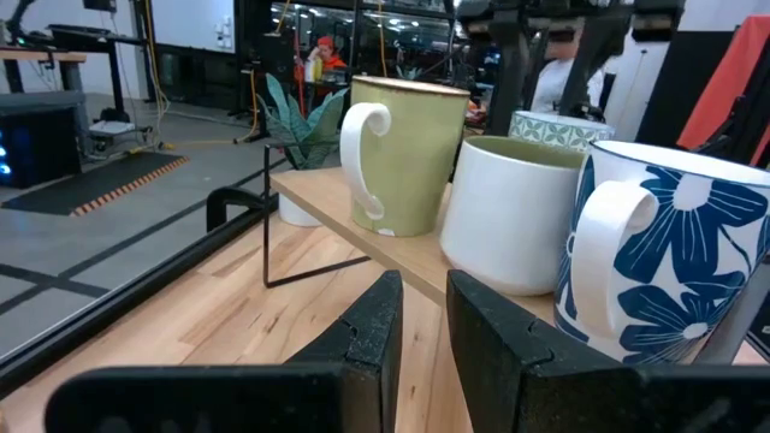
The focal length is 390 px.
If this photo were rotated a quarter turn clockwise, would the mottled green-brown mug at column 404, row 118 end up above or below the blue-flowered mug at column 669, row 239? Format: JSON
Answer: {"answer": "above"}
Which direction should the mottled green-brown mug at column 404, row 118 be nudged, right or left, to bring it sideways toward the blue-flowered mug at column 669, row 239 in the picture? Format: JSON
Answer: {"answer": "right"}
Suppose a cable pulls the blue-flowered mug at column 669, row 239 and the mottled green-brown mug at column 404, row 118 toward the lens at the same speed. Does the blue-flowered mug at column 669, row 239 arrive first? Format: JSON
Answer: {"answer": "yes"}
